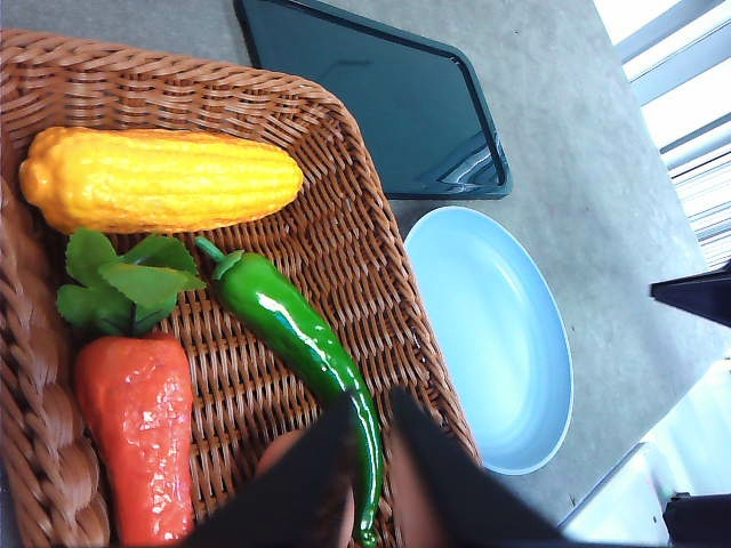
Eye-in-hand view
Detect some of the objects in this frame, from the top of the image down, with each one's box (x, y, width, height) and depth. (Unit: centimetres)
1. dark green tray: [236, 0, 276, 199], 46.6 cm
2. brown wicker basket: [0, 30, 476, 516], 30.3 cm
3. yellow corn cob: [19, 127, 284, 106], 21.6 cm
4. light blue plate: [405, 207, 168, 268], 43.6 cm
5. green chili pepper: [195, 236, 188, 312], 24.6 cm
6. red carrot: [75, 333, 118, 213], 19.3 cm

